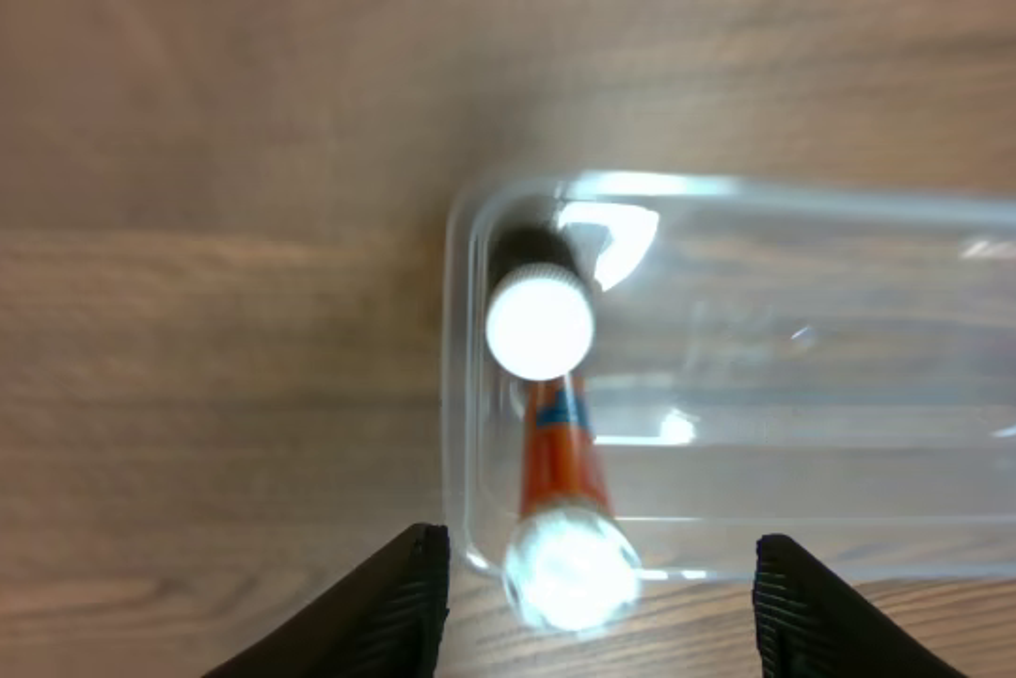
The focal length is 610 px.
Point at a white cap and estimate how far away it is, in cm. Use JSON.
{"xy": [540, 307], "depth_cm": 16.4}
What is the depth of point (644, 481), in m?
0.31
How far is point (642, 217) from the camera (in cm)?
27.8
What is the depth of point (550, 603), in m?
0.15
